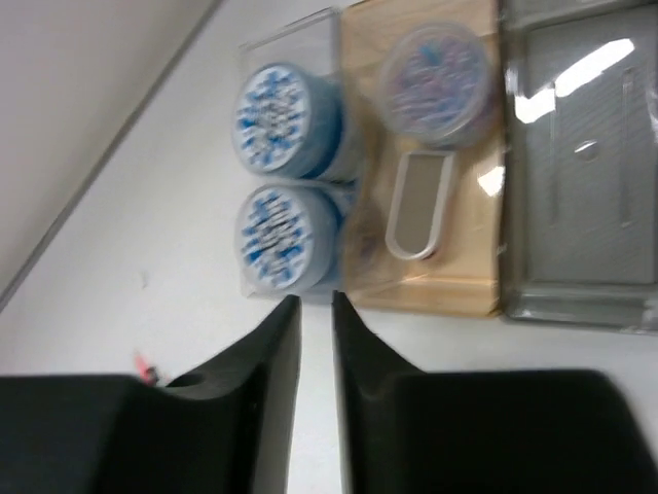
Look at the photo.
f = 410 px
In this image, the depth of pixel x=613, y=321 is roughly 21 cm.
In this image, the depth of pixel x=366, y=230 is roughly 24 cm.
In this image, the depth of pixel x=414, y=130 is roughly 21 cm.
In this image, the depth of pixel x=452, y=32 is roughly 20 cm.
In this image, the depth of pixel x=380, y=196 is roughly 24 cm.
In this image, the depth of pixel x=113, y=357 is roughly 47 cm.
